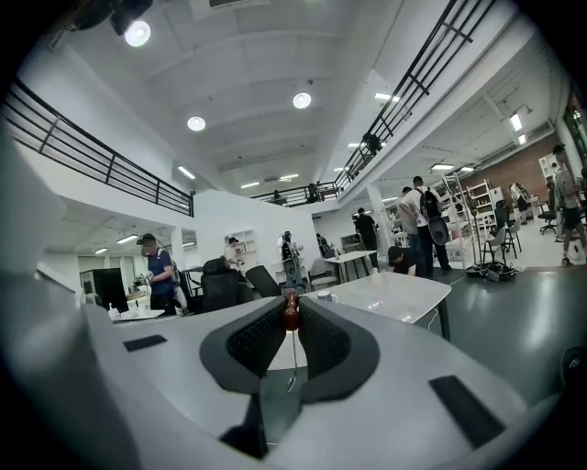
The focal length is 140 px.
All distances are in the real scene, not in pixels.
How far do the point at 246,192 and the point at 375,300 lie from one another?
9.117m

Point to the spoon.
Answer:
(291, 311)

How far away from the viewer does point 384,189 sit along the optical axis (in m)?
4.487

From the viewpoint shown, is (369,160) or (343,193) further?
(343,193)

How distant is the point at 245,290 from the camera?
1.454 m

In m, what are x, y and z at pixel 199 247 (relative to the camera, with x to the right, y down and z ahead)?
(-3.064, 0.487, 3.974)

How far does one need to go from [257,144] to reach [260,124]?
43.27 inches

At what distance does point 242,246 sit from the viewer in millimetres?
3981

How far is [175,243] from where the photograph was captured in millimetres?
3224

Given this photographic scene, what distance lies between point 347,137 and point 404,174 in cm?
316.2

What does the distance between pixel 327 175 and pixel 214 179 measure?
21.387 feet

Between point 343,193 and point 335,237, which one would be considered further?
point 335,237

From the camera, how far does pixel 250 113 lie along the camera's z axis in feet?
13.337

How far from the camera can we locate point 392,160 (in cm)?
244.2

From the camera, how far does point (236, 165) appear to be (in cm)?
670.2

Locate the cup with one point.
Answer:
(327, 296)

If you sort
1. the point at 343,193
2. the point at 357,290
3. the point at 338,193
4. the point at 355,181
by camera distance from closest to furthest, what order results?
the point at 357,290 < the point at 355,181 < the point at 343,193 < the point at 338,193

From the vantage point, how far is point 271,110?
412.9cm

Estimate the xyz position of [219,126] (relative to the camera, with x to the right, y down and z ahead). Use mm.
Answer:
(-2876, -4087, 4204)
